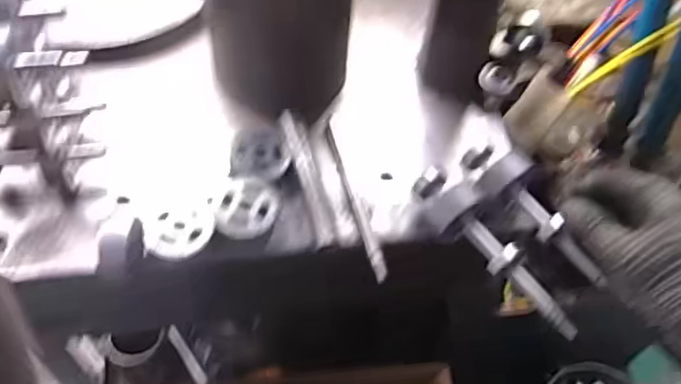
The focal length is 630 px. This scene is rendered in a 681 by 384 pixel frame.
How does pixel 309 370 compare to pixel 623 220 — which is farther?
pixel 309 370

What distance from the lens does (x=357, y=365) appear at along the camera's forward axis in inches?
34.64

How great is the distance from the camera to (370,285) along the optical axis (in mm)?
885

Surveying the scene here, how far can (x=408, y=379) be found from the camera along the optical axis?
851 millimetres

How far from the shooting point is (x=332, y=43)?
0.58 m

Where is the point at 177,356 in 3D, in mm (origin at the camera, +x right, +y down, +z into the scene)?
(-217, 219, 842)

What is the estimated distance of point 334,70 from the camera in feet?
1.99

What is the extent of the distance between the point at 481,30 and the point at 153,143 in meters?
0.32

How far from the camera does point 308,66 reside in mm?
567

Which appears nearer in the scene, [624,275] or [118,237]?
[624,275]

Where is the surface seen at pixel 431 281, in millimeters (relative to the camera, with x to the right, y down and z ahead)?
(124, 122, 862)

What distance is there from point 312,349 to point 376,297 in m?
0.12

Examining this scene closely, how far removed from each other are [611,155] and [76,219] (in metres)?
0.55

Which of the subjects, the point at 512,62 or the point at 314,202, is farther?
the point at 512,62

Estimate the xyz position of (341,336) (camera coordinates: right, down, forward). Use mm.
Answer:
(2, 203, 889)

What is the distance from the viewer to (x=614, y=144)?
0.69 metres

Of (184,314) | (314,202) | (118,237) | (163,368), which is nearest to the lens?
(118,237)

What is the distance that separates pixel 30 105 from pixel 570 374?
0.62 metres

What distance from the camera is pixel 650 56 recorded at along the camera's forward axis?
1.957ft

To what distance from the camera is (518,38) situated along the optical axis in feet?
1.96

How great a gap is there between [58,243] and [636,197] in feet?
1.41

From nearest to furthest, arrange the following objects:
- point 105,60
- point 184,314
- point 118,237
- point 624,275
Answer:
1. point 624,275
2. point 118,237
3. point 105,60
4. point 184,314

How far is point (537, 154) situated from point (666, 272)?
0.34m
